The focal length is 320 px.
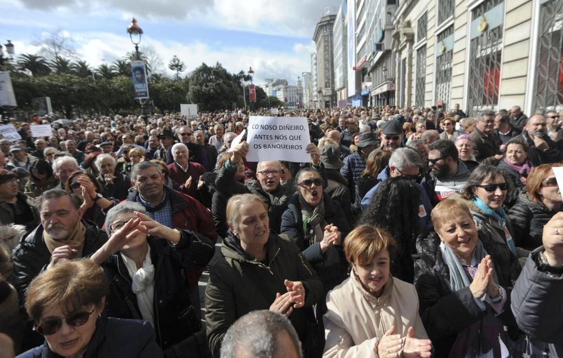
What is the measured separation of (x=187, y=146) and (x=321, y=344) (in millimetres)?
4974

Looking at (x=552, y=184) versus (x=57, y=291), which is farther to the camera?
(x=552, y=184)

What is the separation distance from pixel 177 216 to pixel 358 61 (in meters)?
68.4

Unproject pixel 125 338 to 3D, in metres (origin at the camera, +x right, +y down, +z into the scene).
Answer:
(-0.82, 0.84, 1.70)

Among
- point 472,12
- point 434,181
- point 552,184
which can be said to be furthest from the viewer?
point 472,12

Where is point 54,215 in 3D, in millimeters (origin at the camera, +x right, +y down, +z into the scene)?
(-1677, 268, 2379)

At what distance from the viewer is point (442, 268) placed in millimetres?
2100

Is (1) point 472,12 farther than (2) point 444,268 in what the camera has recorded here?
Yes

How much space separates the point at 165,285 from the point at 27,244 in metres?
1.07

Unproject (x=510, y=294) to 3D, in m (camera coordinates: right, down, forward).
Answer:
(1.39, 0.70, 1.96)

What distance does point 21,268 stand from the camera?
2.30m

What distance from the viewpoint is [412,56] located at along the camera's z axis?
25484 millimetres

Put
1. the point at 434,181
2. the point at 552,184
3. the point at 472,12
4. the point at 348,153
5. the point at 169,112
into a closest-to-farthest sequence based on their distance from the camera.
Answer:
the point at 552,184, the point at 434,181, the point at 348,153, the point at 472,12, the point at 169,112

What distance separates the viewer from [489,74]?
41.8 ft

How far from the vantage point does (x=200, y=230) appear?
3.32 m

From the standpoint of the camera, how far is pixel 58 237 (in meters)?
2.36

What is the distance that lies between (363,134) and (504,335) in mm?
3479

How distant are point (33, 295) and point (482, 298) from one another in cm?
237

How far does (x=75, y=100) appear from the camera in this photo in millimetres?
31875

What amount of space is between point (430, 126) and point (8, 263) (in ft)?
27.9

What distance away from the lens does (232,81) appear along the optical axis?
171ft

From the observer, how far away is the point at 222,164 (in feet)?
13.6

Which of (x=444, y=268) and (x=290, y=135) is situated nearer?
(x=444, y=268)
